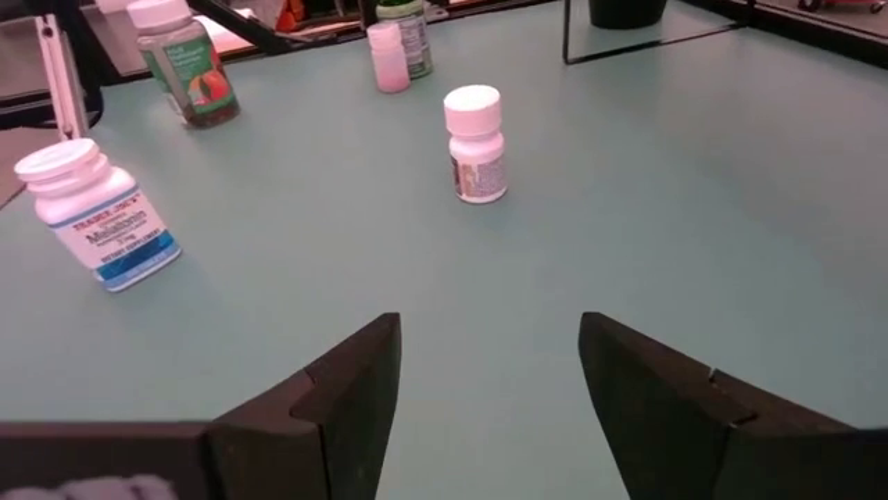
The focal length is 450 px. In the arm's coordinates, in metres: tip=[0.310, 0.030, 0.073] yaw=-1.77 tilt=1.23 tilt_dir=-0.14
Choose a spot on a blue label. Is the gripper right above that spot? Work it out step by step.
Blue label: at (128, 268)
Going straight down, the gripper lands at: (513, 482)
Error right in the picture: about -0.222 m
Error up in the picture: about 0.133 m
Picture right, in the arm's axes = (cos(yaw), sin(yaw)) = (cos(-1.77), sin(-1.77)) = (-0.198, -0.980)
Picture up, in the arm's axes = (-sin(yaw), cos(yaw)) = (0.980, -0.198)
Move = error right * picture right + error up * picture up = -0.222 * (-0.198, -0.980) + 0.133 * (0.980, -0.198) = (0.174, 0.191) m
New position = tip + move = (0.310, 0.030) + (0.174, 0.191) = (0.484, 0.221) m
Length of the move = sqrt(0.174^2 + 0.191^2) = 0.258 m
Lined up (within 0.02 m)? 0.258 >= 0.02, so no
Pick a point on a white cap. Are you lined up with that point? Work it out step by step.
White cap: at (473, 115)
Going straight down, the gripper lands at: (513, 482)
Error right in the picture: about 0.002 m
Error up in the picture: about 0.177 m
Picture right, in the arm's axes = (cos(yaw), sin(yaw)) = (cos(-1.77), sin(-1.77)) = (-0.198, -0.980)
Picture up, in the arm's axes = (-sin(yaw), cos(yaw)) = (0.980, -0.198)
Move = error right * picture right + error up * picture up = 0.002 * (-0.198, -0.980) + 0.177 * (0.980, -0.198) = (0.173, -0.037) m
New position = tip + move = (0.310, 0.030) + (0.173, -0.037) = (0.483, -0.007) m
Length of the move = sqrt(0.173^2 + (-0.037)^2) = 0.177 m
Lined up (within 0.02 m)? 0.177 >= 0.02, so no
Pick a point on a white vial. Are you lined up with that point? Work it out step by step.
White vial: at (93, 207)
Going straight down, the gripper lands at: (513, 482)
Error right in the picture: about -0.218 m
Error up in the picture: about 0.138 m
Picture right, in the arm's axes = (cos(yaw), sin(yaw)) = (cos(-1.77), sin(-1.77)) = (-0.198, -0.980)
Picture up, in the arm's axes = (-sin(yaw), cos(yaw)) = (0.980, -0.198)
Move = error right * picture right + error up * picture up = -0.218 * (-0.198, -0.980) + 0.138 * (0.980, -0.198) = (0.178, 0.186) m
New position = tip + move = (0.310, 0.030) + (0.178, 0.186) = (0.488, 0.216) m
Length of the move = sqrt(0.178^2 + 0.186^2) = 0.257 m
Lined up (within 0.02 m)? 0.257 >= 0.02, so no
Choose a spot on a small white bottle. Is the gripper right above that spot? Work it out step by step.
Small white bottle: at (383, 34)
Going straight down, the gripper lands at: (513, 482)
Error right in the picture: about -0.074 m
Error up in the picture: about 0.394 m
Picture right, in the arm's axes = (cos(yaw), sin(yaw)) = (cos(-1.77), sin(-1.77)) = (-0.198, -0.980)
Picture up, in the arm's axes = (-sin(yaw), cos(yaw)) = (0.980, -0.198)
Move = error right * picture right + error up * picture up = -0.074 * (-0.198, -0.980) + 0.394 * (0.980, -0.198) = (0.401, -0.005) m
New position = tip + move = (0.310, 0.030) + (0.401, -0.005) = (0.711, 0.025) m
Length of the move = sqrt(0.401^2 + (-0.005)^2) = 0.401 m
Lined up (within 0.02 m)? 0.401 >= 0.02, so no
